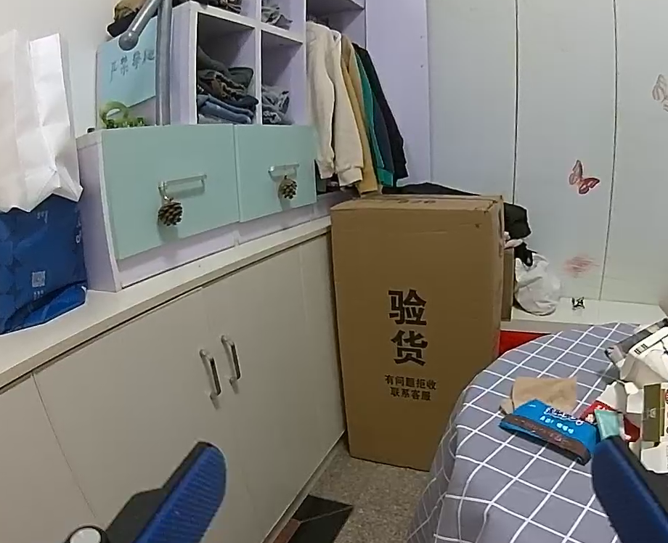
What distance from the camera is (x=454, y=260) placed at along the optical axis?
109.5 cm

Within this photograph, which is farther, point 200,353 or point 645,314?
point 645,314

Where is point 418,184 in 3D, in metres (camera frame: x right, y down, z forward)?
(0.325, -0.345, 1.721)

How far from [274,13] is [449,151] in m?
0.880

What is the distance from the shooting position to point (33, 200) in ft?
1.897

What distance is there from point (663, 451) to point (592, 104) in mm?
1567

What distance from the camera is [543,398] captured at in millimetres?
410

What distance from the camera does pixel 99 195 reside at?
0.715 m

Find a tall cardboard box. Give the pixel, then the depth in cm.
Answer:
(414, 327), 118.7 cm

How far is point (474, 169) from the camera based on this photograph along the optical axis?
5.499 feet

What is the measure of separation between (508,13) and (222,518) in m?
1.901

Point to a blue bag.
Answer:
[19, 268]

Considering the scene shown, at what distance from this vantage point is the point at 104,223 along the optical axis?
2.386 ft

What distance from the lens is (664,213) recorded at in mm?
1375

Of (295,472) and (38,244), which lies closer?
(38,244)

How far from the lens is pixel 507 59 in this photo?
1.510 metres

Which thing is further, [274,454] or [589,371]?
[274,454]

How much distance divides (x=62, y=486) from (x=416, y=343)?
94.2 centimetres

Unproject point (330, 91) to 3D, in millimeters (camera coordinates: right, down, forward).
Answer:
(-24, -546, 1282)
